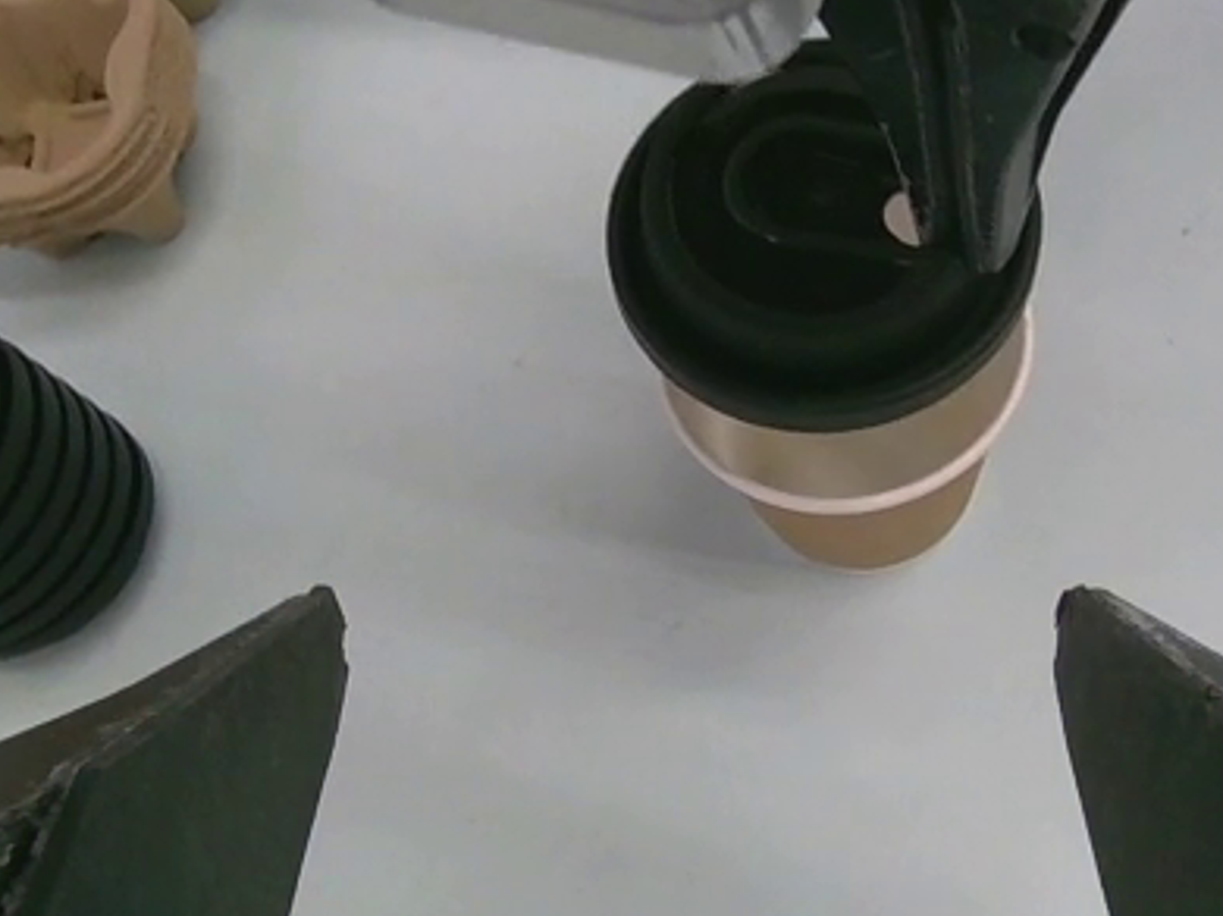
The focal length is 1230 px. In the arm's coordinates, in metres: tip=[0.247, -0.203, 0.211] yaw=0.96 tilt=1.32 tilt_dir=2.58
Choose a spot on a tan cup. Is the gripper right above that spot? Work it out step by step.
Tan cup: at (870, 497)
Spot straight below the gripper: (854, 853)
Error right in the picture ≈ 0.015 m
Error up in the picture ≈ 0.063 m
Picture right, in the arm's axes = (cos(yaw), sin(yaw)) = (cos(0.96), sin(0.96)) = (0.574, 0.819)
Picture up, in the arm's axes = (-sin(yaw), cos(yaw)) = (-0.819, 0.574)
Move = error right · picture right + error up · picture up = 0.015 · (0.574, 0.819) + 0.063 · (-0.819, 0.574) = (-0.043, 0.048) m
New position = tip + move = (0.247, -0.203) + (-0.043, 0.048) = (0.204, -0.155) m
Distance to move = √((-0.043)² + 0.048²) = 0.064 m
Lined up (within 0.02 m)? 0.064 ≥ 0.02, so no
